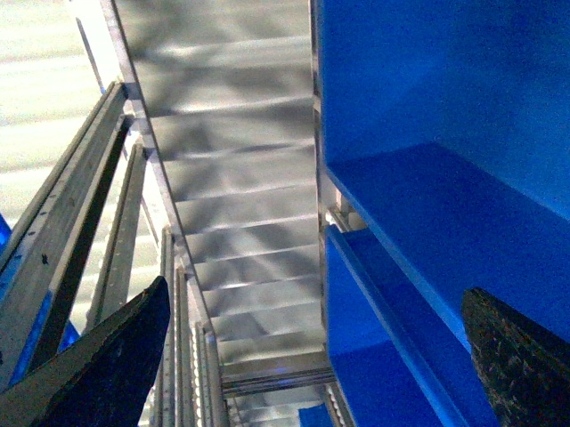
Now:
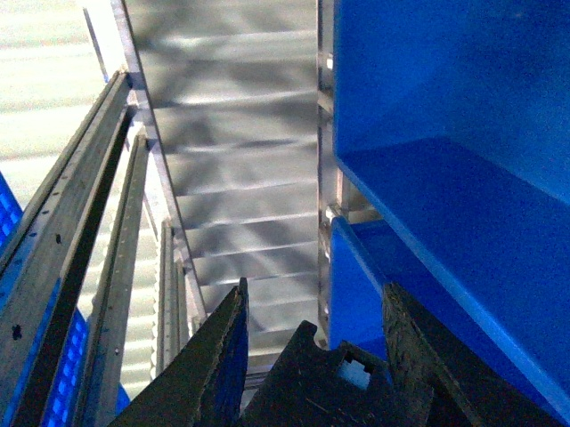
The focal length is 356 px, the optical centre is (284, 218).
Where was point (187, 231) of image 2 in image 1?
[188, 237]
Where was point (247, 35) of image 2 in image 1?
[243, 42]
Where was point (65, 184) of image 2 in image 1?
[53, 203]
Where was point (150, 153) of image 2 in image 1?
[148, 161]
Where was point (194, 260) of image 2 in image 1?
[196, 265]
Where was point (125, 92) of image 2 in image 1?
[120, 103]
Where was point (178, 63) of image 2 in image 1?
[174, 72]
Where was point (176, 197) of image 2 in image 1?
[176, 204]
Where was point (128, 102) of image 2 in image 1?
[125, 112]
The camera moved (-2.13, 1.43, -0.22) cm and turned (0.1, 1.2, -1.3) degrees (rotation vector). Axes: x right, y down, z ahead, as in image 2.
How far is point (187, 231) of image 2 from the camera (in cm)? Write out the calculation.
In image 1: (188, 237)
Lens distortion: small
Corrected for the turn = (188, 237) rotated by (-0.1, -1.2, 1.3) degrees = (180, 235)
Parallax in x = 180 - 187 = -7 px, too small to triangulate
Estimated depth: about 110.5 cm
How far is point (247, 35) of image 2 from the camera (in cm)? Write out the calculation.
In image 1: (243, 42)
Lens distortion: small
Corrected for the turn = (243, 42) rotated by (-0.1, -1.2, 1.3) degrees = (239, 41)
Parallax in x = 239 - 247 = -8 px, too small to triangulate
Estimated depth: about 82.2 cm
